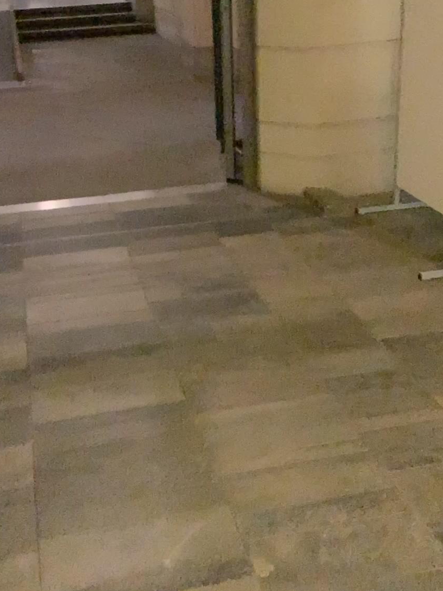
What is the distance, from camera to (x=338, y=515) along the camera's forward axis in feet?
7.37

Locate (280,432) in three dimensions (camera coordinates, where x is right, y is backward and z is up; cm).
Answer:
(17, -259, -41)

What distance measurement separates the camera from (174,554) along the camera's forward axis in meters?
2.13

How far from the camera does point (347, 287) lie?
351 cm

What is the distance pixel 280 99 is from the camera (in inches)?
175

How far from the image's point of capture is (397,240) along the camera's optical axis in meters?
3.95

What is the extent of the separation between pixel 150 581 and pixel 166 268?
6.23ft

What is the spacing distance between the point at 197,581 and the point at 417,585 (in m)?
0.50

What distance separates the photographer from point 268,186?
4653mm

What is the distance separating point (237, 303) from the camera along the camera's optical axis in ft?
11.2

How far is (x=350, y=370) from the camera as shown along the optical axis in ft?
9.56

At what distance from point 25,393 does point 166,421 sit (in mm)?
517

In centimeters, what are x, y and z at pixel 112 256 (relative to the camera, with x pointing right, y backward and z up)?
(-52, -392, 18)

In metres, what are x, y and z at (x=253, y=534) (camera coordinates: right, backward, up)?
(0.08, -2.19, -0.60)

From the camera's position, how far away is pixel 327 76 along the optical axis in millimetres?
4384
